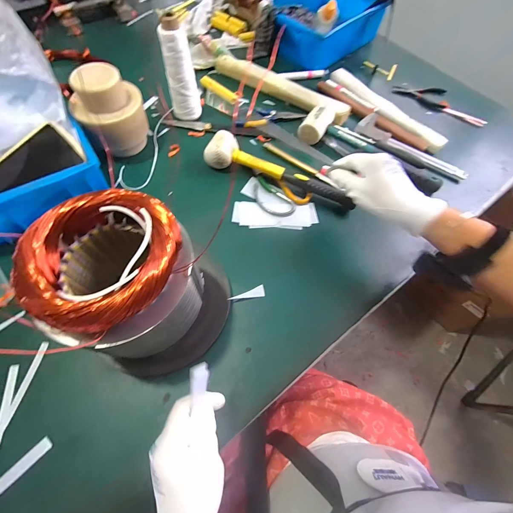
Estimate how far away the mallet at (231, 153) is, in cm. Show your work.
Edge pixels: (212, 137), (350, 210)
Physical size across the view ≈ 27.6 cm
Apparent size = √((350 − 212)² + (210 − 137)²) = 156 px
Focal length ≈ 260 px
Distance = focal length × physical size ÷ apparent size = 260 × 27.6 ÷ 156 = 46.0 cm
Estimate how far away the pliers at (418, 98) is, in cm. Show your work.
Edge pixels: (391, 91), (446, 93)
Physical size across the view ≈ 12.9 cm
Apparent size = √((446 − 391)² + (93 − 91)²) = 55 px
Distance = focal length × physical size ÷ apparent size = 260 × 12.9 ÷ 55 = 61.0 cm
